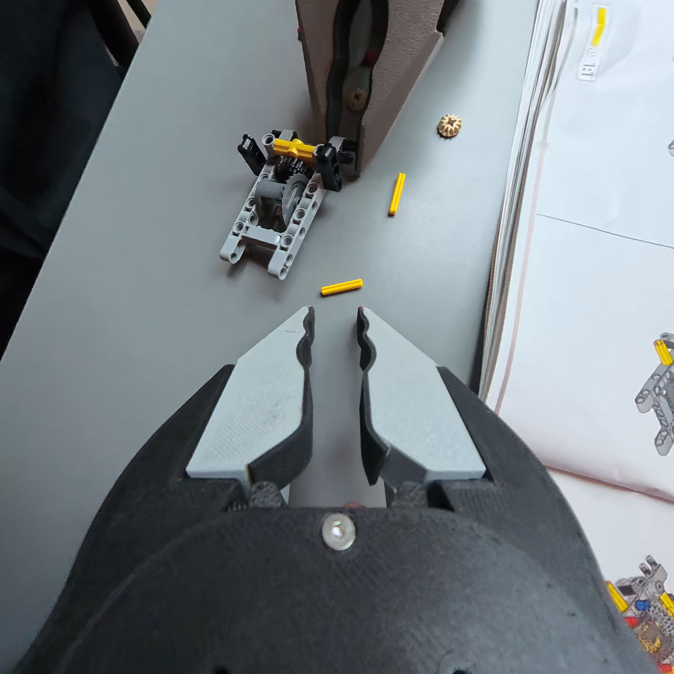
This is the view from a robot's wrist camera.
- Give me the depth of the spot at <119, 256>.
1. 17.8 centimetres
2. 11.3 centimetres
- 1
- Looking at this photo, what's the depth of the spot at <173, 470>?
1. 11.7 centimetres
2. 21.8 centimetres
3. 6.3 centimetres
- 3
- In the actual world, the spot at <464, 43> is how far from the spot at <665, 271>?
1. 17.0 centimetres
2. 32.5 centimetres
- 1
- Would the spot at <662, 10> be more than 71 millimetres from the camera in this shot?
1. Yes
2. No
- 1
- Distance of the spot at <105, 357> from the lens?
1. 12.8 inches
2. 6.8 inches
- 2
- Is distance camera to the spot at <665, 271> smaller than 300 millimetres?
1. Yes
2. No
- 1
